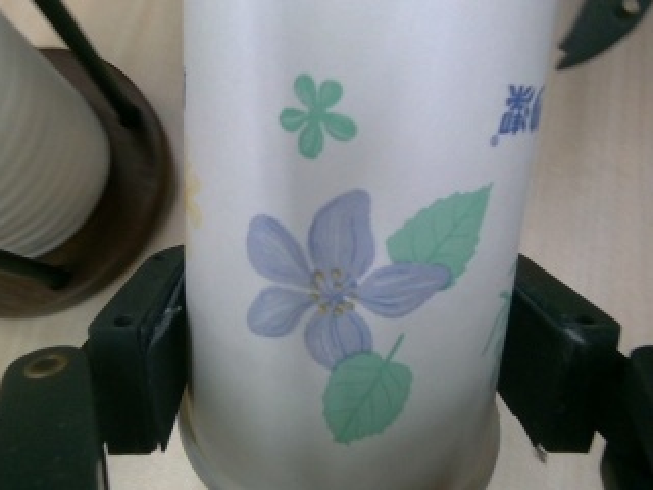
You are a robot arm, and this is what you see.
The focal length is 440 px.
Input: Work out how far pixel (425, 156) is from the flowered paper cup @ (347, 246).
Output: around 0.013 m
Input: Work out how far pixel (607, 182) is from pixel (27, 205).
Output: around 0.203 m
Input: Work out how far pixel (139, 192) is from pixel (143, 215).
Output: around 0.009 m
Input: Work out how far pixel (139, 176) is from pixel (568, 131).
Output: around 0.167 m
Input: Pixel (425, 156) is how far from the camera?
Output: around 0.049 m
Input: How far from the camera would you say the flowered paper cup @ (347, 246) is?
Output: around 0.051 m
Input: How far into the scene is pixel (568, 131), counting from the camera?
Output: around 0.182 m
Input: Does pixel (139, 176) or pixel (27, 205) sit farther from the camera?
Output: pixel (139, 176)
